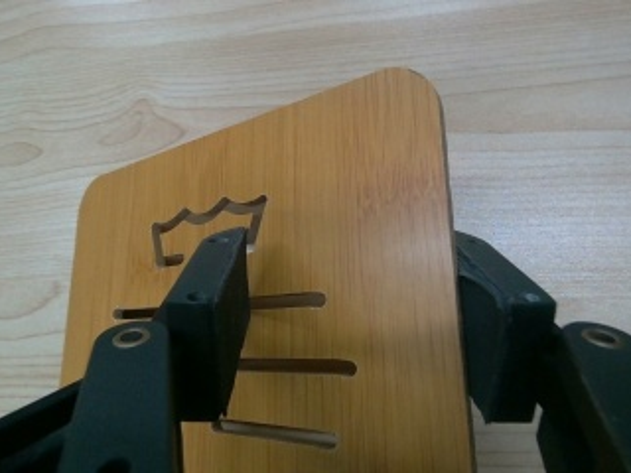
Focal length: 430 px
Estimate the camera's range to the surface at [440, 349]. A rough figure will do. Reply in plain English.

The picture puts the surface at [440, 349] at a depth of 75mm.

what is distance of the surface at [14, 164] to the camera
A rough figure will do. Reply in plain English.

In this image, the depth of the surface at [14, 164] is roughly 180mm.

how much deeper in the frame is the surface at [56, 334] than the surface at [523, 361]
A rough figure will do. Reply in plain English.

The distance from the camera to the surface at [56, 334] minus the distance to the surface at [523, 361] comes out to 88mm.

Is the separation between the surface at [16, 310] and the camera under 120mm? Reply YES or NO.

NO

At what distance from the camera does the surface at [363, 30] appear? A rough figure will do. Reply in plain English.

From where the picture was taken, the surface at [363, 30] is about 159mm away.

